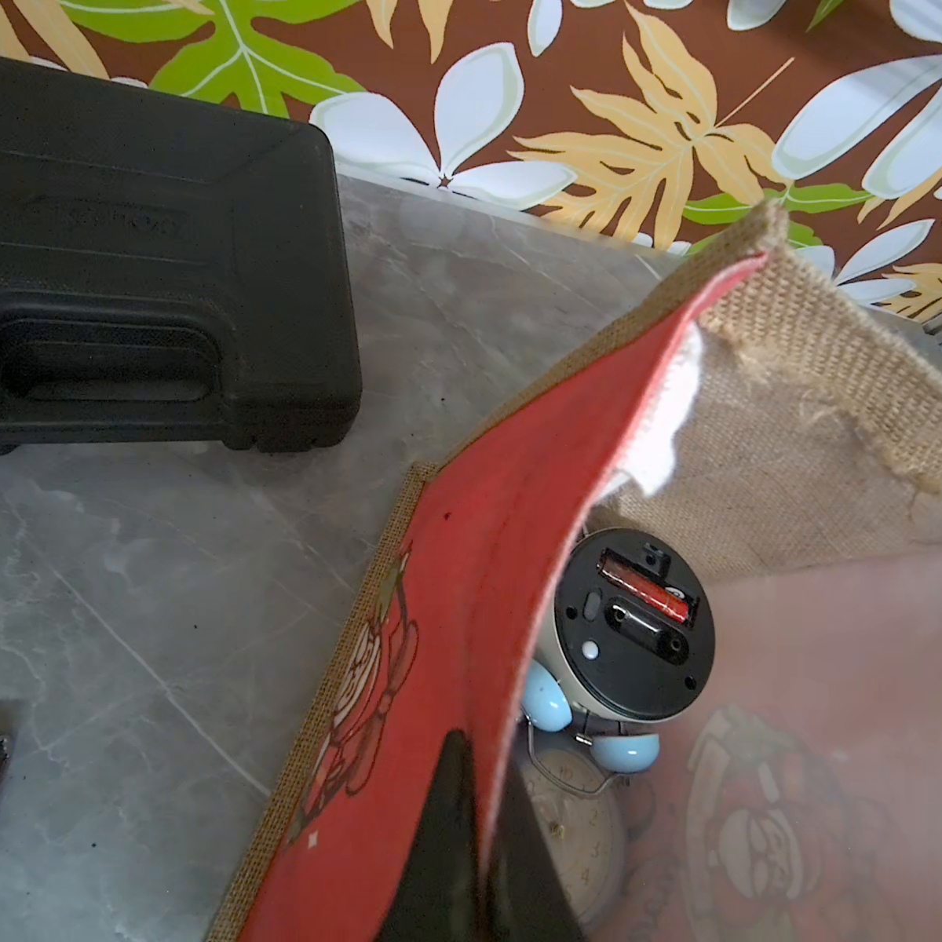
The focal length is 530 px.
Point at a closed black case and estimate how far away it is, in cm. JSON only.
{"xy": [50, 245], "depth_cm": 24.2}
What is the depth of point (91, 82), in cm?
28.0
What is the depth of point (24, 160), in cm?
25.1
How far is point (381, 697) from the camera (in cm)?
13.8
